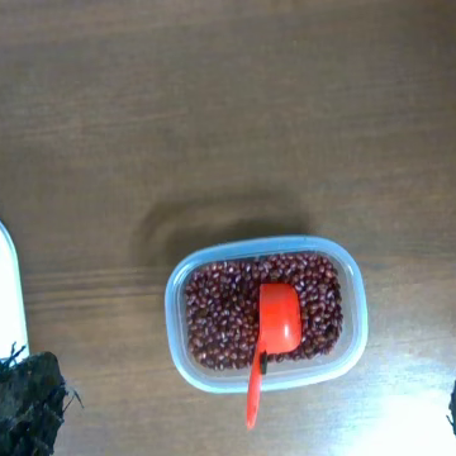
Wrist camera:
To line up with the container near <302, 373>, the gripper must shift right.
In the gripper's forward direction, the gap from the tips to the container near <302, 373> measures eighteen centimetres.
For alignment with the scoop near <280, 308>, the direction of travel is right.
